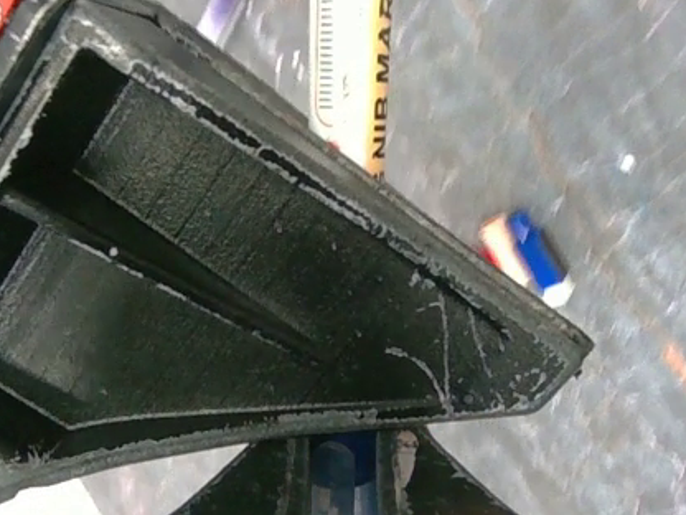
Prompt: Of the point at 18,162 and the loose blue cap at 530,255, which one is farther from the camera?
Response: the loose blue cap at 530,255

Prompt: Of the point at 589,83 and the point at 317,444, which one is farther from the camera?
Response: the point at 589,83

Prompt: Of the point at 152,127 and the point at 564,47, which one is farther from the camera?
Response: the point at 564,47

